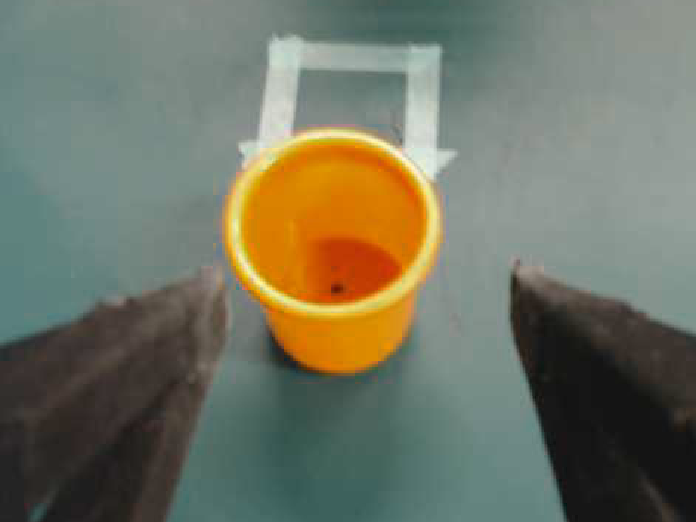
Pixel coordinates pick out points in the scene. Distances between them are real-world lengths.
Input: how far point (104, 224) from point (334, 333)
Output: 4.2 inches
Input: How much more distant than point (39, 345) is point (662, 37)?
Output: 9.3 inches
Input: Which is closest to the camera between point (192, 51) and point (118, 283)?
Output: point (118, 283)
Input: What's the depth to point (334, 333)?
Output: 10.1 inches
Input: From where this photo was taken, how far away is point (53, 204)?
Output: 12.8 inches
Input: Tell me if point (104, 224) is beyond 20 inches from the camera.
Output: no
